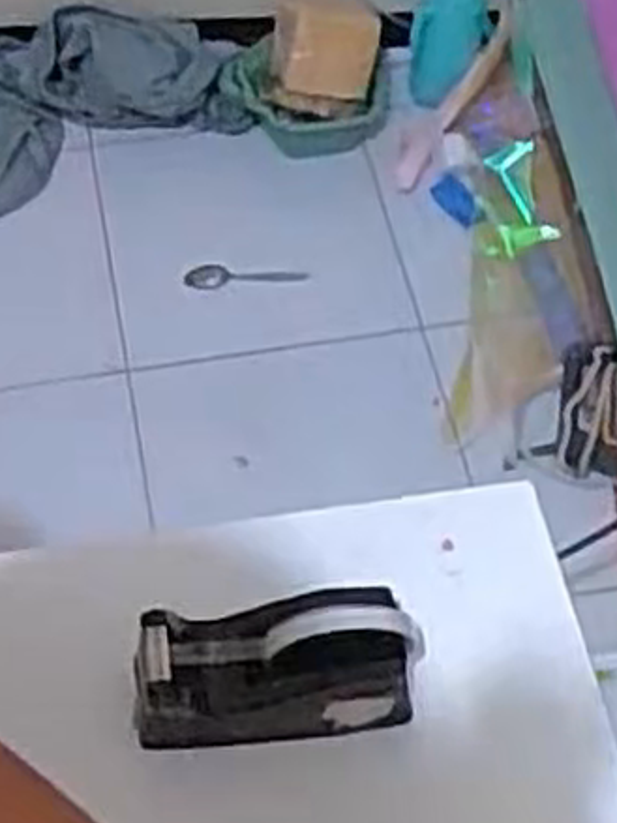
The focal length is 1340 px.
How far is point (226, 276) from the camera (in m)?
1.76
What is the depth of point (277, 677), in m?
0.71
